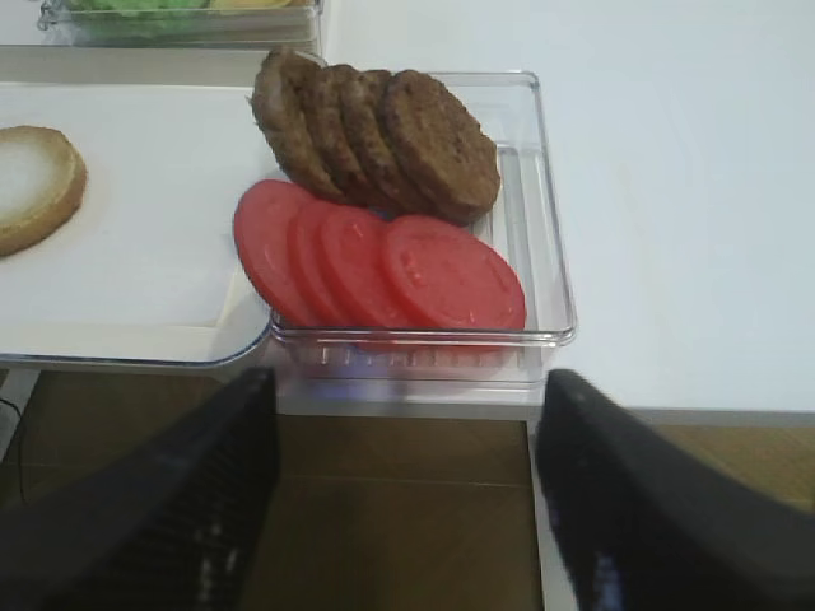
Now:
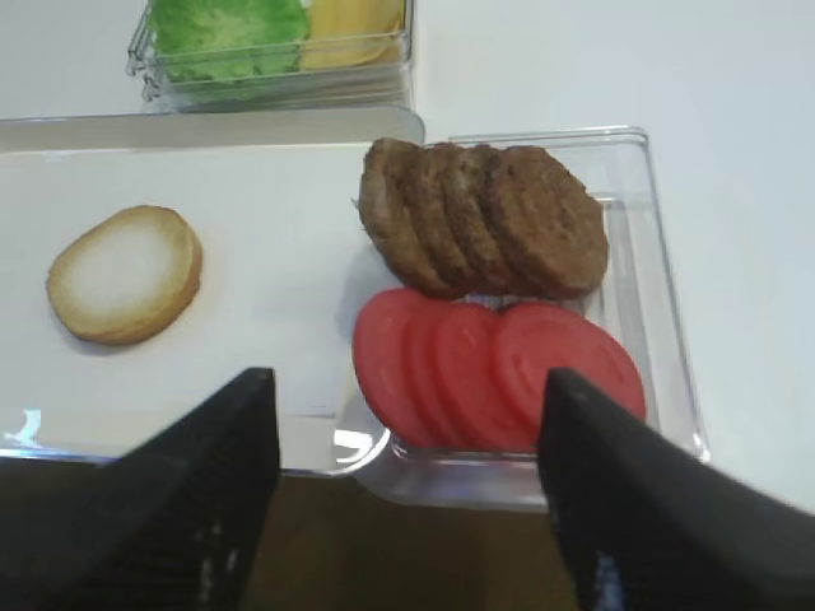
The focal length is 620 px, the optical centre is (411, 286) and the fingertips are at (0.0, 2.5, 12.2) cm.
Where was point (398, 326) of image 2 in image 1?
[285, 214]
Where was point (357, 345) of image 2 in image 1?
[238, 224]
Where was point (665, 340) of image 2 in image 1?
[547, 261]
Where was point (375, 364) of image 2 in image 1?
[257, 240]
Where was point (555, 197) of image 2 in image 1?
[451, 127]
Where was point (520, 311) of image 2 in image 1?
[410, 220]
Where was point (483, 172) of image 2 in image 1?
[381, 88]
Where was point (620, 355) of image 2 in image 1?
[505, 270]
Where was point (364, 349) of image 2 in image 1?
[247, 227]
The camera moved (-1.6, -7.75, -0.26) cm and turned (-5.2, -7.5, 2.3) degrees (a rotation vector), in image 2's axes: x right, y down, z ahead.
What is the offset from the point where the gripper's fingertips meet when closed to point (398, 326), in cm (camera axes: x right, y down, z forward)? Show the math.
In image 1: (285, 214)
Lens distortion: small
Corrected for the turn = (285, 214) rotated by (5.2, 7.5, -2.3) degrees = (363, 161)
Disparity in y = 161 - 326 = -165 px
Pixels from centre = 161 - 286 = -125 px
Depth = (focal length × move down - pixels from centre × move ahead) / disparity = (620 × (-7.75) - (-125) × (-0.26)) / (-165) = (-4805 - 32.5) / (-165) = -4837.5 / (-165) = 29.3 cm
Right of the camera = (x - centre x) × depth / focal length = (398 - 411) × 29.3 / 620 = -0.6 cm
Down from the camera = (y - centre y) × depth / focal length = (326 - 286) × 29.3 / 620 = 1.9 cm
From the fingertips = (right, down, depth) - fingertips = (-0.6, 1.9, 29.3) - (0.0, 2.5, 12.2) = (-0.6, -0.6, 17.1) cm
Between the fingers? no
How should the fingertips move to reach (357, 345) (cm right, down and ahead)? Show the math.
In image 1: (238, 224)
Lens distortion: small
Corrected for the turn = (238, 224) rotated by (5.2, 7.5, -2.3) degrees = (318, 174)
Disparity in y = 174 - 345 = -171 px
Pixels from centre = 174 - 286 = -112 px
Depth = (focal length × move down - pixels from centre × move ahead) / disparity = (620 × (-7.75) - (-112) × (-0.26)) / (-171) = (-4805 - 29.12) / (-171) = -4834.12 / (-171) = 28.3 cm
Right of the camera = (x - centre x) × depth / focal length = (357 - 411) × 28.3 / 620 = -2.5 cm
Down from the camera = (y - centre y) × depth / focal length = (345 - 286) × 28.3 / 620 = 2.7 cm
From the fingertips = (right, down, depth) - fingertips = (-2.5, 2.7, 28.3) - (0.0, 2.5, 12.2) = (-2.5, 0.2, 16.1) cm
Between the fingers? no
